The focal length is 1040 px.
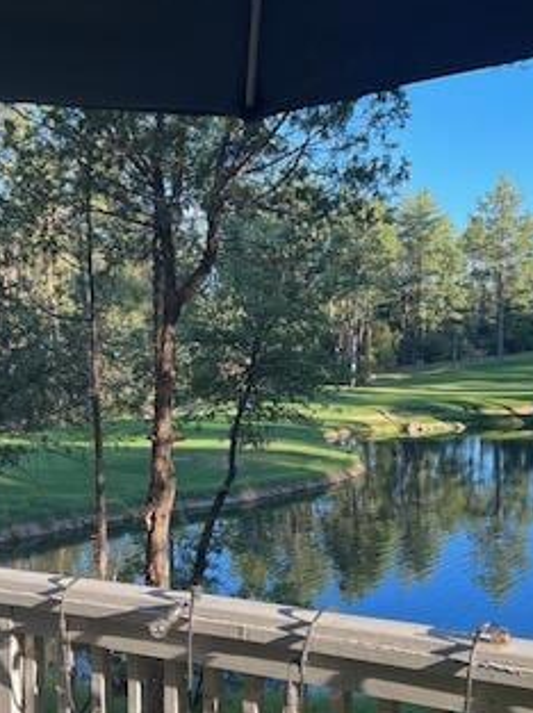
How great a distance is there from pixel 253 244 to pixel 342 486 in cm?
1087

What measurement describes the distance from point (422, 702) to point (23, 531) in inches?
457

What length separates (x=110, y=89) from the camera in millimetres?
1928

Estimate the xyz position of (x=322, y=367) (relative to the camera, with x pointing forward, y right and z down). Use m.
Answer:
(9.08, 0.49, 0.11)

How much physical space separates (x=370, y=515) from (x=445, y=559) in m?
3.11

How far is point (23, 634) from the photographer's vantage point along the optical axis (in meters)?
2.10

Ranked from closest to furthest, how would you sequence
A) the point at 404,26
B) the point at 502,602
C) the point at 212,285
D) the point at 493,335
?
the point at 404,26 < the point at 212,285 < the point at 502,602 < the point at 493,335

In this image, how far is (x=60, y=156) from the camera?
8.54 m

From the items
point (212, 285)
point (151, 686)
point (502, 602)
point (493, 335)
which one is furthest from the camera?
point (493, 335)

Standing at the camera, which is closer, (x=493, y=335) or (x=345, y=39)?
(x=345, y=39)

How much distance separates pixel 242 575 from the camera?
440 inches

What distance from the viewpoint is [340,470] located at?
765 inches

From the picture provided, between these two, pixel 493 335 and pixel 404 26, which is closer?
pixel 404 26

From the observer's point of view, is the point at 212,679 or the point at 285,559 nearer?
the point at 212,679

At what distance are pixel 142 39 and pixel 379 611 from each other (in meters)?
9.71

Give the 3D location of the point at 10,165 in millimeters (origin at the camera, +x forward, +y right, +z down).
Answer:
(9002, -2134, -1576)

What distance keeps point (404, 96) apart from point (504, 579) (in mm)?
6245

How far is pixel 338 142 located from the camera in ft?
27.8

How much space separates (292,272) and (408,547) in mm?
6266

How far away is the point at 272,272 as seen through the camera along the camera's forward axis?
8.57 metres

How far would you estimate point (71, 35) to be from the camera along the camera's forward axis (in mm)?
1716

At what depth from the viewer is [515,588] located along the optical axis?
1177cm

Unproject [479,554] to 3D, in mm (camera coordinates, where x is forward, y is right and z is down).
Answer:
(13505, 2811, 2616)
